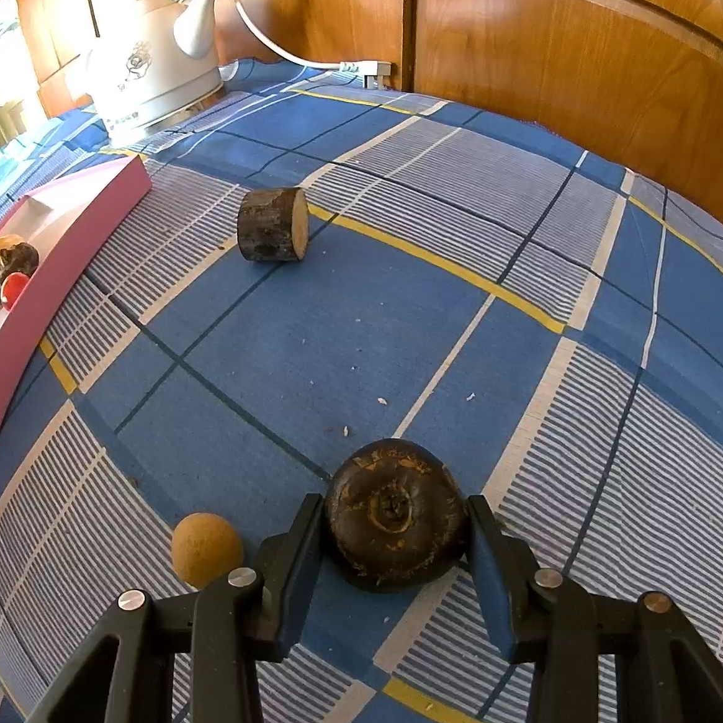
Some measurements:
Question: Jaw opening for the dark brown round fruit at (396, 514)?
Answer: 39 mm

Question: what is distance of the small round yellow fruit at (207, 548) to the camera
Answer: 97 mm

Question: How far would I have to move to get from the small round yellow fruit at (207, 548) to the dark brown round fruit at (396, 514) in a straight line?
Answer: 57 mm

